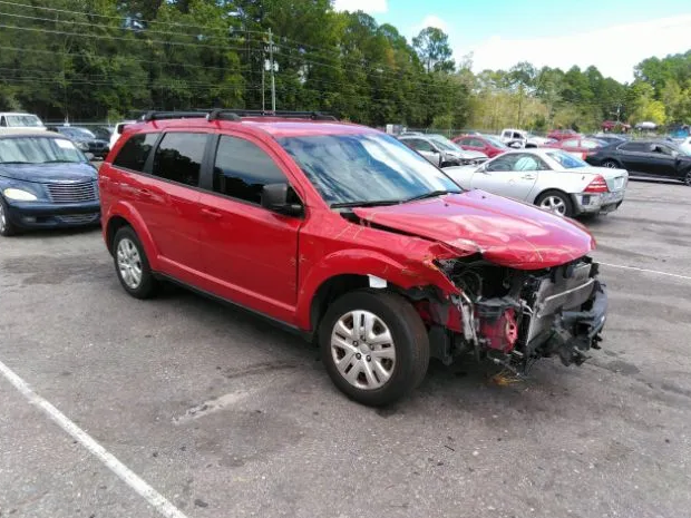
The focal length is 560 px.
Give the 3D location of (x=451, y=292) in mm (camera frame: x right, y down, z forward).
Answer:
(617, 194, 3256)

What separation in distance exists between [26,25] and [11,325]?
5872 centimetres

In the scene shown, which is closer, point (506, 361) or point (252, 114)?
point (506, 361)

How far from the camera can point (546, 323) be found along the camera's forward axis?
3.60 metres

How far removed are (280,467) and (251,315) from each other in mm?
1601

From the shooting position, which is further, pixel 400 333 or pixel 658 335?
pixel 658 335

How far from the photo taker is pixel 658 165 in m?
19.7

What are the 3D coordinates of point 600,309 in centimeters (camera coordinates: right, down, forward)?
(180, 35, 396)

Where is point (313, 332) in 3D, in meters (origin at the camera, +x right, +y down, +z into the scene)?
(-0.23, 0.53, 4.02)

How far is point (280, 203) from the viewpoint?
3.78 m

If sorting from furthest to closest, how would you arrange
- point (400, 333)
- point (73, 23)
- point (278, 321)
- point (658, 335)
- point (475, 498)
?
point (73, 23)
point (658, 335)
point (278, 321)
point (400, 333)
point (475, 498)

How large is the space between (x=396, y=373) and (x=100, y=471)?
174cm

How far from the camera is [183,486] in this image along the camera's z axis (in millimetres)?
2915

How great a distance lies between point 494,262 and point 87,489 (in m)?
2.53

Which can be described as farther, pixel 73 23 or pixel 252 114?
pixel 73 23

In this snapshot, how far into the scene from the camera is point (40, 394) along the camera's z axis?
3.84 metres

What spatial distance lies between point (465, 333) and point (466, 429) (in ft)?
2.04

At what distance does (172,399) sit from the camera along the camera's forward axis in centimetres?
382

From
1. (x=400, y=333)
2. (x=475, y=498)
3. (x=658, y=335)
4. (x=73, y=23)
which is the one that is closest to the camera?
(x=475, y=498)

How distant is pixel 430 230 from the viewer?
11.4ft

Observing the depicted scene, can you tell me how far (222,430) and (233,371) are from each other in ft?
2.75

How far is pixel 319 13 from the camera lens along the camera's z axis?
75.3m

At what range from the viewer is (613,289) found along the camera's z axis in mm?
6610
